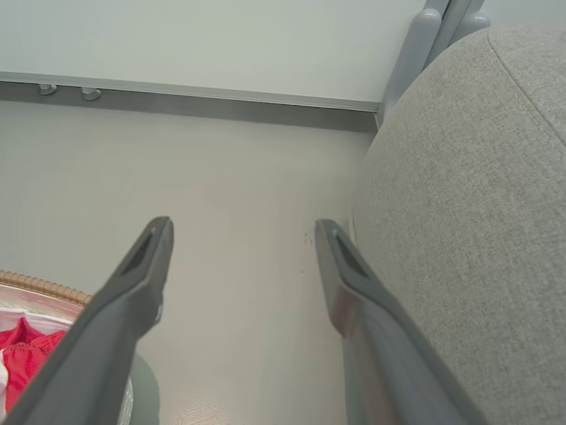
Q: Straight-line distance, the seat at x=549, y=228 to the spot at x=141, y=6? Use cm. A rough figure will do. Tell me briefly.
A: About 55 centimeters apart.
Q: Along the camera's optical axis, how much farther is the spot at x=141, y=6 than the seat at x=549, y=228? Use cm. A rough figure will do. Tell me briefly.
A: 30 centimeters.
Q: How far do you reckon the spot at x=340, y=80 is from the spot at x=182, y=207? Use cm. A rough figure will do. Tell me briefly.
A: 33 centimeters or so.
Q: For this image, determine the depth of the spot at x=165, y=384. Use cm. A rough figure will do. Answer in a sentence.
A: Its depth is about 39 centimeters.
Q: Checking: how far is the spot at x=156, y=128 from my camera right now? Use cm. A rough figure will do. Tell me briefly.
A: Close to 64 centimeters.
Q: Find the depth of the spot at x=340, y=80. Use cm. A rough figure will do. Answer in a sentence.
A: The spot at x=340, y=80 sits about 59 centimeters away.
Q: Judging by depth only, is the spot at x=321, y=370 nearer to the viewer than the spot at x=182, y=207?
A: yes
